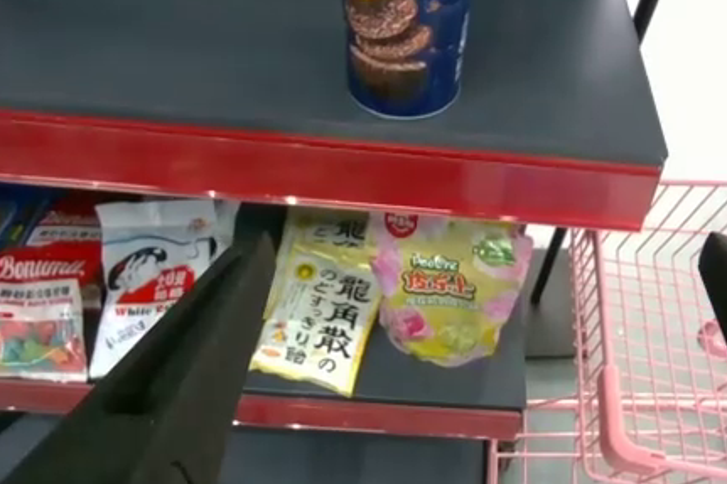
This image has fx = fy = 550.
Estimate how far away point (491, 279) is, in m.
0.563
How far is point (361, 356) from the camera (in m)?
0.666
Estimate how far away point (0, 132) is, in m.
0.297
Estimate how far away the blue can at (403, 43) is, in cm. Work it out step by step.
Physical span ≈ 5.8 cm
Edges: (348, 43), (464, 43)
Apparent span = 464 − 348 = 116 px
Depth = focal length × physical span ÷ apparent span = 550 × 5.8 ÷ 116 = 27.5 cm
